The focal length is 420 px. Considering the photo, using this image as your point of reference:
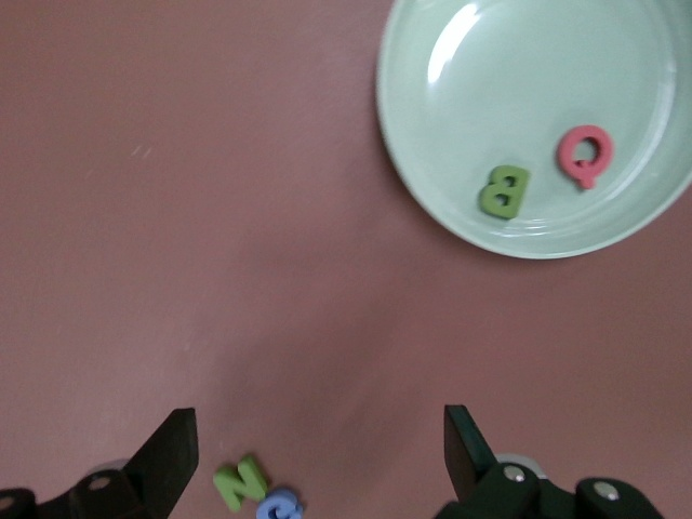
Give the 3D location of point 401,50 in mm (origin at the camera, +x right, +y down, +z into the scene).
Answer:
(31, -122, 240)

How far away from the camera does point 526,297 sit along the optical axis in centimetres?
28.1

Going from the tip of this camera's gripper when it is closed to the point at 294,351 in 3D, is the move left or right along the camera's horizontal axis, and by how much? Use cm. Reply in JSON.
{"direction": "left", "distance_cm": 2.6}

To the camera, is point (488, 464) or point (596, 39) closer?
point (488, 464)

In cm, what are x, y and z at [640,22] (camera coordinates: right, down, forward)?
(17.3, -14.2, 24.6)

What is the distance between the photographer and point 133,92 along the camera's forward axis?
25.5cm

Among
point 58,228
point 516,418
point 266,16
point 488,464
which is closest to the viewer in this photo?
point 488,464

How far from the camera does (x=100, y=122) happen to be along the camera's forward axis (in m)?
0.258

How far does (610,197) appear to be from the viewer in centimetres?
26.1

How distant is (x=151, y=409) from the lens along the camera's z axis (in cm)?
29.3

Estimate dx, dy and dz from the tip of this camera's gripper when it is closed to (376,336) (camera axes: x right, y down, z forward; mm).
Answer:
(30, -8, 121)

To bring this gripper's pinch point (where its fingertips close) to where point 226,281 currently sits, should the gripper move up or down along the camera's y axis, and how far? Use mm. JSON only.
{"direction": "up", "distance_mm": 46}

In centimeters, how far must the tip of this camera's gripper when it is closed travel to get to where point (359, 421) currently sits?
14.4

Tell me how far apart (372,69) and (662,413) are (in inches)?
12.30

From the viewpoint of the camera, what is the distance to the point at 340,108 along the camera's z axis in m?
0.258

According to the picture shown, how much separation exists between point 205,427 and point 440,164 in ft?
0.792

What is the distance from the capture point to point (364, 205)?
269 mm

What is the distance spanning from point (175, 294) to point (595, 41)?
1.007 ft

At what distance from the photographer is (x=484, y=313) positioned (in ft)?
0.926

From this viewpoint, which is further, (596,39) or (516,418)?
(516,418)

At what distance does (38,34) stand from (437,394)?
13.41 inches

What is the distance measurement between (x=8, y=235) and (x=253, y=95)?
0.608 ft

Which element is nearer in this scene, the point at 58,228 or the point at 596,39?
the point at 596,39

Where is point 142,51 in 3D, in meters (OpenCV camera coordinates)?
(-0.125, -0.127, 0.251)

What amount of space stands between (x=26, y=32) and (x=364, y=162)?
0.217m

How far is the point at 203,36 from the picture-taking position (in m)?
0.250

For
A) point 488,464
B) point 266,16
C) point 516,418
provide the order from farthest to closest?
point 516,418 > point 266,16 > point 488,464
